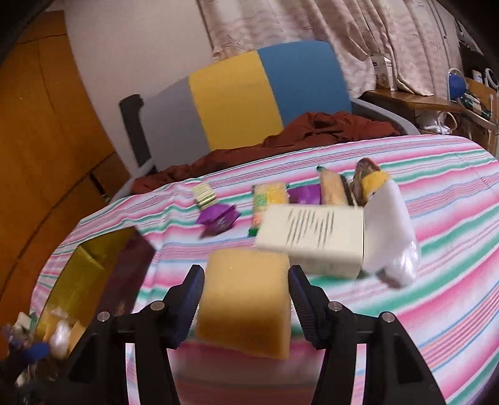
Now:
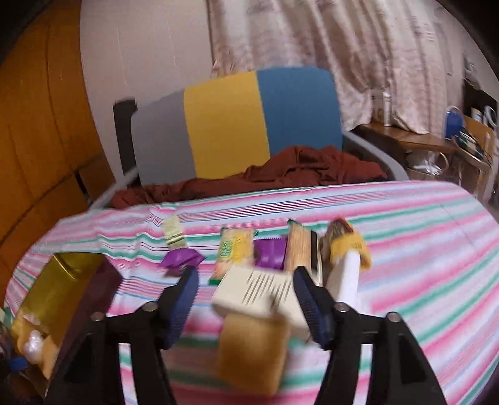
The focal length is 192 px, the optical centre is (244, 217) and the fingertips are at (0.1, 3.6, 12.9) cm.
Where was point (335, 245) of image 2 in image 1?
[366, 181]
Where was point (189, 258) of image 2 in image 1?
[226, 210]
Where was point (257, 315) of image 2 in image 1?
[303, 253]
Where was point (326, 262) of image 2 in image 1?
[360, 198]
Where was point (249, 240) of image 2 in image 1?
[282, 190]
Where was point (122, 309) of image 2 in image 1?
[157, 279]
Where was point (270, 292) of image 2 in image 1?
[314, 228]
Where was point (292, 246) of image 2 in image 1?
[326, 186]
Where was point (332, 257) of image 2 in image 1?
[365, 192]
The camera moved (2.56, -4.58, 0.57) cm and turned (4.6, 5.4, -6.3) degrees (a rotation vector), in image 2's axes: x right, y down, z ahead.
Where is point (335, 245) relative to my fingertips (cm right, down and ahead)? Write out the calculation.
Match in image 1: (366, 181)
Lens distortion: too large to triangulate
Estimated depth ≈ 21.3 cm
Right of the camera ≈ 11.0 cm
Down from the camera ≈ 3.4 cm
From the fingertips = (right, down, depth) - fingertips = (11.0, 3.4, 21.3) - (0.1, 3.6, 12.9) = (10.9, -0.2, 8.4) cm
Is that point where the fingertips would close? no
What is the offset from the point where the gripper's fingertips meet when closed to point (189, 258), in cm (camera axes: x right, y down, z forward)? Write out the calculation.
Match in image 1: (226, 210)
Lens distortion: small
With the camera's turn undone = (226, 210) rotated by (-4.6, -5.4, 6.3) degrees = (208, 222)
Parallax in y = 222 - 258 = -36 px
Pixels from centre = 222 - 217 = 5 px
Depth = (focal length · move down - pixels from centre · move ahead) / parallax = (192 · (-4.58) - 5 · 0.57) / (-36) = (-879.36 - 2.85) / (-36) = -882.21 / (-36) = 24.5 cm
Right of the camera ≈ -7.5 cm
Down from the camera ≈ 5.5 cm
From the fingertips = (right, down, depth) - fingertips = (-7.5, 5.5, 24.5) - (0.1, 3.6, 12.9) = (-7.6, 1.9, 11.6) cm
Is that point where the fingertips would close? no
